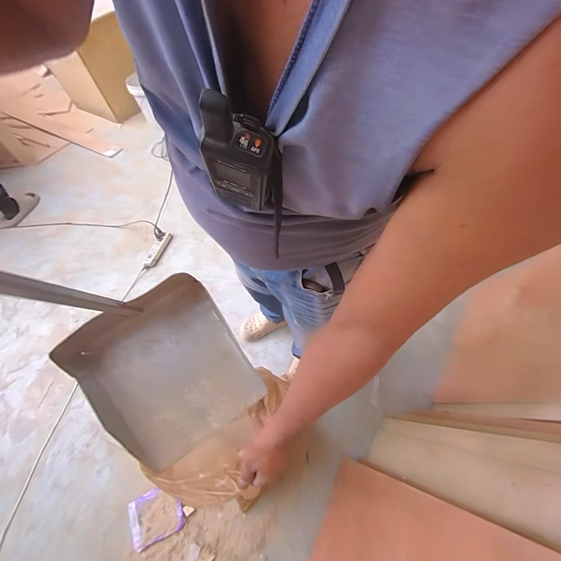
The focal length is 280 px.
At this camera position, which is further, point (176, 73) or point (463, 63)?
point (176, 73)

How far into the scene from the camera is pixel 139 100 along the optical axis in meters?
2.066

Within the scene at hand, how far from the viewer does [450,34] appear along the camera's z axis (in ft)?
0.379

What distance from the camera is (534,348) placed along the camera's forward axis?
31.32 inches

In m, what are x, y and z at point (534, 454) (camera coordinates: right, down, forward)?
(0.548, 0.377, 0.606)

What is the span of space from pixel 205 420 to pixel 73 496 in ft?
2.790

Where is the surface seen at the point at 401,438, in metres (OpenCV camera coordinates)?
(0.395, 0.516, 0.922)

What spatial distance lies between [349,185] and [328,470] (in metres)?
1.073

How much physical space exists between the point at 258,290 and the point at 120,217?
1.359 m

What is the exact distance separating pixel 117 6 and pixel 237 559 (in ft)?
4.169

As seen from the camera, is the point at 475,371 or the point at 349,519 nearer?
the point at 349,519

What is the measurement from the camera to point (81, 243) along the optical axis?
167.6cm

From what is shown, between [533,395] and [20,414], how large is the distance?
1797mm

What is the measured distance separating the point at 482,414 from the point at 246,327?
87.7 centimetres

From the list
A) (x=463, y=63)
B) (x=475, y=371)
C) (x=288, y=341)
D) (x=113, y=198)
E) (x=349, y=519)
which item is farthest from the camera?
(x=113, y=198)

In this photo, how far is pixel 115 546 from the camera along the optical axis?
92.8cm

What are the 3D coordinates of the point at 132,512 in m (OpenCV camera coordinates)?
(-0.510, 0.804, 0.974)

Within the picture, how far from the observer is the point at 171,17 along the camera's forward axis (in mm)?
177

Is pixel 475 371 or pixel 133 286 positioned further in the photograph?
pixel 133 286

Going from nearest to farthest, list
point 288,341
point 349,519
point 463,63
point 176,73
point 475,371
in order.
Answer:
point 463,63 < point 176,73 < point 349,519 < point 475,371 < point 288,341

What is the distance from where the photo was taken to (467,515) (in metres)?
0.526

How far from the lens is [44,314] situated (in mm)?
1375

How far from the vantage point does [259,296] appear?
3.124 ft
